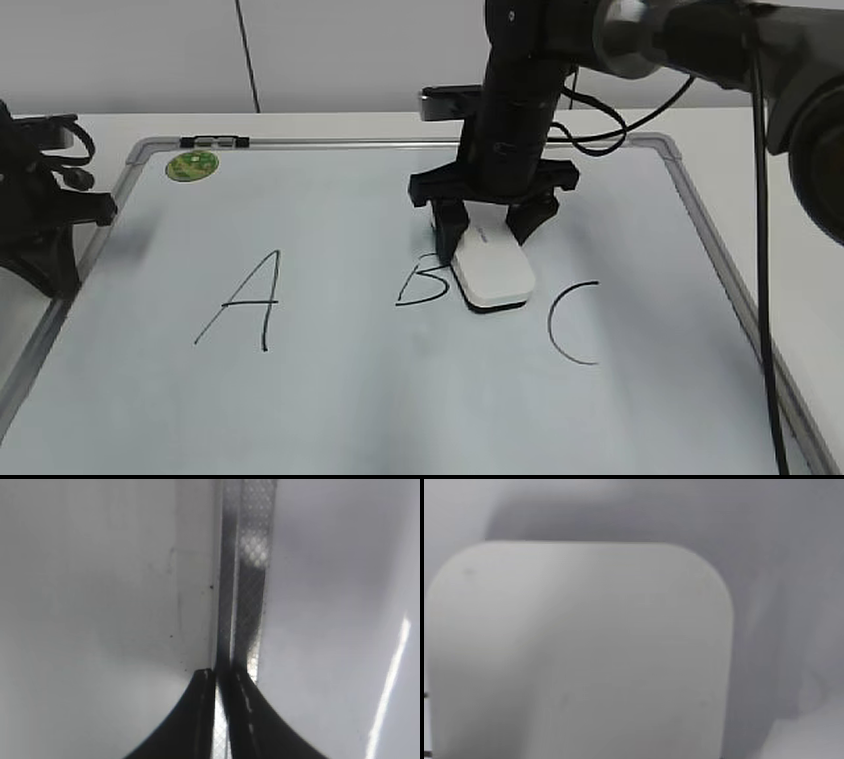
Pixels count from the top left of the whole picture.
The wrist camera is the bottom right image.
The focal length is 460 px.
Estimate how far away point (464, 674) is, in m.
0.10
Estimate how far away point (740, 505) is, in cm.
10.6
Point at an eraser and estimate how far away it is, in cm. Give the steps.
Pixel: (575, 722)
Endpoints: (431, 735), (722, 735)
Apparent span = 722 - 431 = 291 px
Physical span ~ 6.1 cm
Distance = focal length * physical span / apparent span = 460 * 6.1 / 291 = 9.6 cm
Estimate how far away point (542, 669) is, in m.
0.09
